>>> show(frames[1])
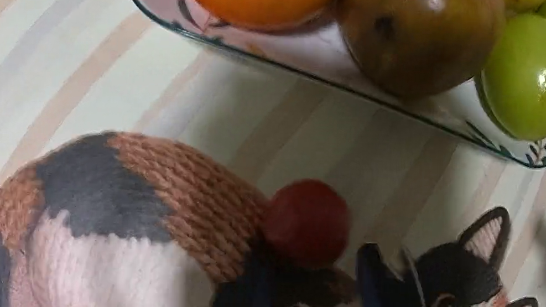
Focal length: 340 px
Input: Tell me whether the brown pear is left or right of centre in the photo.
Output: right
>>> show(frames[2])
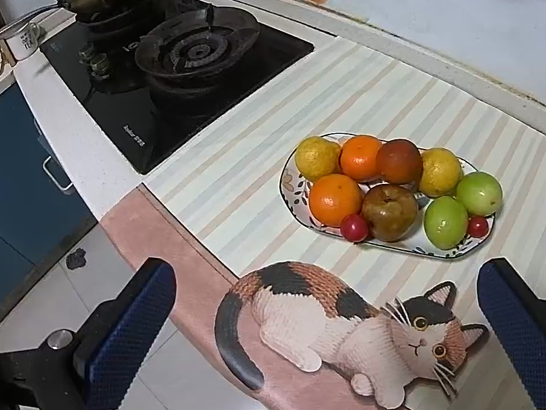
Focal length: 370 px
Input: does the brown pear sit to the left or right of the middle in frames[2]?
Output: right
